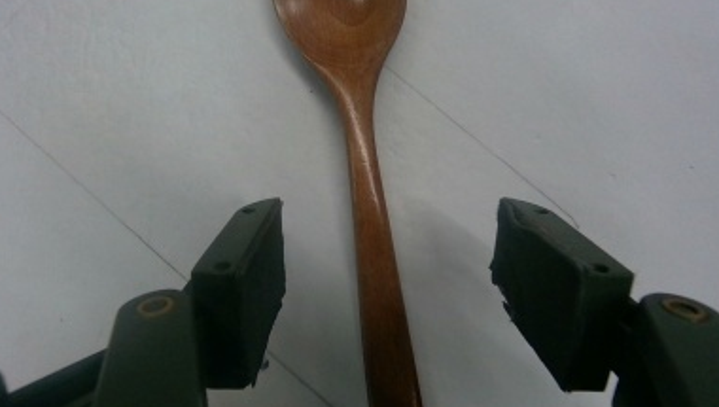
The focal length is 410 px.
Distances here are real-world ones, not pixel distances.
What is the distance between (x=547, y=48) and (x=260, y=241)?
118 mm

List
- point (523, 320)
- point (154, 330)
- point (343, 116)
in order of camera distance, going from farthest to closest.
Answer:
point (343, 116) → point (523, 320) → point (154, 330)

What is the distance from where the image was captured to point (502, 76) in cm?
13.8

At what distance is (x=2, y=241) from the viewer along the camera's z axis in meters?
0.131

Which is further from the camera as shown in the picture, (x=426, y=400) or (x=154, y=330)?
(x=426, y=400)

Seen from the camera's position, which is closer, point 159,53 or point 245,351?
point 245,351

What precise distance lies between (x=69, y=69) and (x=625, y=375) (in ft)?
0.563

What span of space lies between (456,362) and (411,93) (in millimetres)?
88

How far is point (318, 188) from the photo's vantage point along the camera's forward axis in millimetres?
133

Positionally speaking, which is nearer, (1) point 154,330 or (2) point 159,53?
(1) point 154,330

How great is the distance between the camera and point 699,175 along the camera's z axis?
5.38 inches

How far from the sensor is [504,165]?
13.6 centimetres

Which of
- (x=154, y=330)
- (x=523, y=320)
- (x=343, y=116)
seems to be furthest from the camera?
(x=343, y=116)

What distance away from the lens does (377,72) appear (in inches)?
5.08

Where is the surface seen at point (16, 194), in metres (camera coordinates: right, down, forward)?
(-0.112, -0.003, 0.132)

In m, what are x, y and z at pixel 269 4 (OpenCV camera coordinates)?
(-0.030, -0.066, 0.137)

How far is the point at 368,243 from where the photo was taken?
0.411ft

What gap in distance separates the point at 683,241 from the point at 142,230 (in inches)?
6.97

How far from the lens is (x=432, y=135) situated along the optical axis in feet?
0.446

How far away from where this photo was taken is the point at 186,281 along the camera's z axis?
13.0 centimetres

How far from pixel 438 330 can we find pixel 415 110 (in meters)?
0.072

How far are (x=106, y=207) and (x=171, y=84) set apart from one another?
0.045 metres

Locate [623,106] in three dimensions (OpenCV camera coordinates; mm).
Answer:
(88, -32, 138)
